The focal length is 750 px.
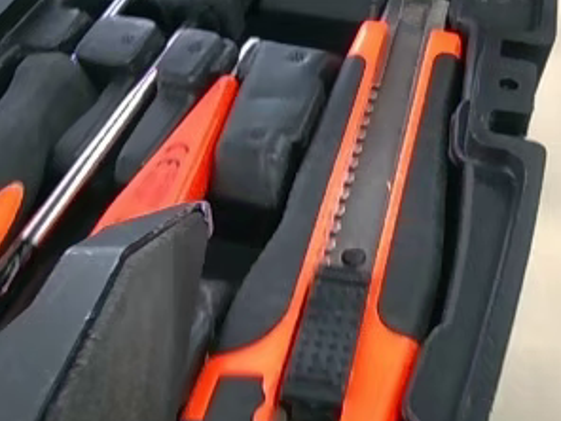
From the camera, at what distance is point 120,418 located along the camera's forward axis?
0.076 m

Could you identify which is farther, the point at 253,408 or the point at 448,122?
the point at 448,122

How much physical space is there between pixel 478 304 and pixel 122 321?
0.081m

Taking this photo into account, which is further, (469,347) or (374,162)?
(374,162)

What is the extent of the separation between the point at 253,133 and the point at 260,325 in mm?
51

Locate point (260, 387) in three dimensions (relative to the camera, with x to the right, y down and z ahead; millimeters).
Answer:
(-3, 31, 134)

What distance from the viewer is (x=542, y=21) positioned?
7.25 inches

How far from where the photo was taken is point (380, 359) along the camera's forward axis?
13.4 centimetres

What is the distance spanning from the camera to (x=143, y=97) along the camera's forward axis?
19.4 cm

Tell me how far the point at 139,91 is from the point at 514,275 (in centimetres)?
10.6

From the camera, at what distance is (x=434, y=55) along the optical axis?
192mm

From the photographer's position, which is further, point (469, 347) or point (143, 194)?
point (143, 194)

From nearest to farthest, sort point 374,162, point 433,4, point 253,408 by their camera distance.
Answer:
point 253,408 < point 374,162 < point 433,4

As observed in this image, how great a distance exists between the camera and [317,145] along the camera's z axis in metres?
0.172

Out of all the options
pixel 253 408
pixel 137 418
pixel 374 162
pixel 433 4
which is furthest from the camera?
pixel 433 4

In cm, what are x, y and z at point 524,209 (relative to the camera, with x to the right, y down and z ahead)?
(4.9, 0.0, 14.5)

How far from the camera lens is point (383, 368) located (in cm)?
13.2

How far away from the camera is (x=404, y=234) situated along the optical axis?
153 mm

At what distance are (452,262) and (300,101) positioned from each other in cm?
5.6

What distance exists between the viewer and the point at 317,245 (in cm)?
15.3

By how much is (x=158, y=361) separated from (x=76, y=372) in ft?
0.068

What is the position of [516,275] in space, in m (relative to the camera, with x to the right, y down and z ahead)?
(0.044, 0.012, 0.135)
